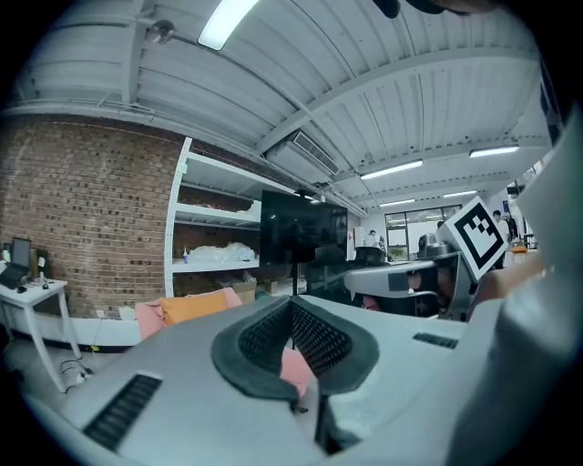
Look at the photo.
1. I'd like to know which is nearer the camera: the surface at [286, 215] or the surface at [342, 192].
The surface at [286, 215].
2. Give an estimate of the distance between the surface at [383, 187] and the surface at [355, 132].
9.9 feet.
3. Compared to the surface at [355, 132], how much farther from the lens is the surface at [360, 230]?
10.4 feet.
